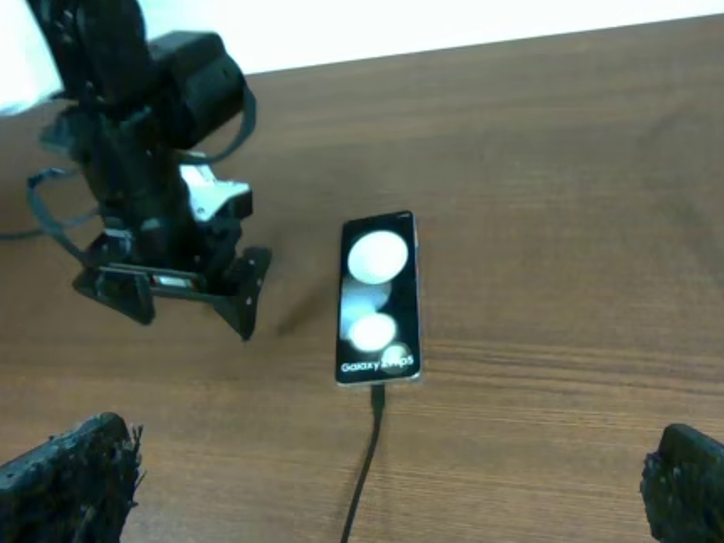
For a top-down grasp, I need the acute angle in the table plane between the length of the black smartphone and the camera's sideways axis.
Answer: 89 degrees
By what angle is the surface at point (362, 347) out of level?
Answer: 1 degree
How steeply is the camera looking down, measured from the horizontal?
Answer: 53 degrees
